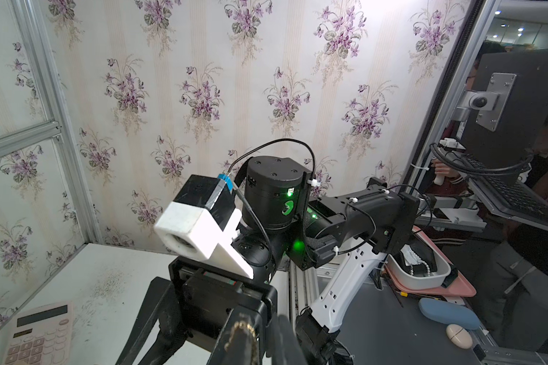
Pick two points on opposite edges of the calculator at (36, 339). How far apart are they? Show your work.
Physical size ~ 14.1 cm
Edge pixels: (9, 334), (69, 347)
Apparent size = sqrt((69 - 9)**2 + (347 - 334)**2) = 61 px
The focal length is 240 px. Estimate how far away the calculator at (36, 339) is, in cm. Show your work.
Distance = focal length * physical size / apparent size = 240 * 14.1 / 61 = 55.5 cm
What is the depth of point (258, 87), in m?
0.652
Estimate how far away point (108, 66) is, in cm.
65.6
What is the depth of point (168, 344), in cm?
20.3
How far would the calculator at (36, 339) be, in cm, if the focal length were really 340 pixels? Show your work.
Distance = focal length * physical size / apparent size = 340 * 14.1 / 61 = 78.6 cm
